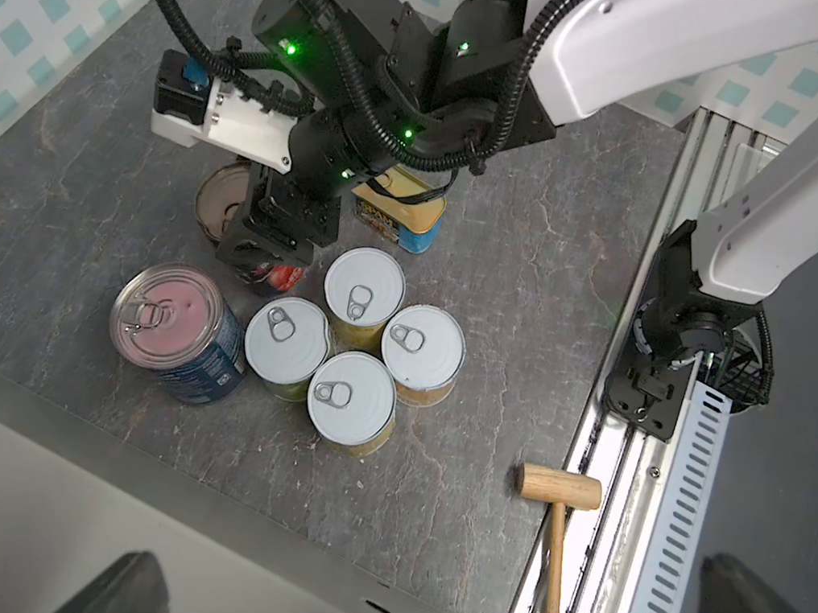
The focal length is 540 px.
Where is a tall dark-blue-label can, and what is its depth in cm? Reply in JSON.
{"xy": [176, 331], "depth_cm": 42.6}
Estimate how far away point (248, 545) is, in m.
0.178
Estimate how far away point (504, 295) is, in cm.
57.8
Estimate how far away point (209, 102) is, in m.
0.344
